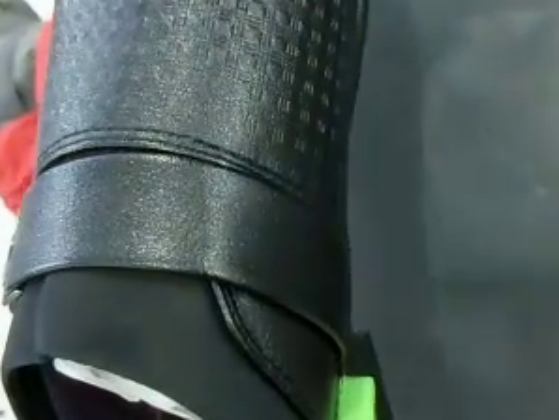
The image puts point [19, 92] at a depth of 74.0 cm.
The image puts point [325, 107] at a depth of 12.6 cm.
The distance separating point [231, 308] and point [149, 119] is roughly 3.4 cm.
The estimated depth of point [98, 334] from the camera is 10.0 cm.
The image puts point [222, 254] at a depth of 10.6 cm.
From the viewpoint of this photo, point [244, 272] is 10.7 cm away.
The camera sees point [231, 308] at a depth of 10.6 cm.
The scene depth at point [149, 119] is 11.1 cm.
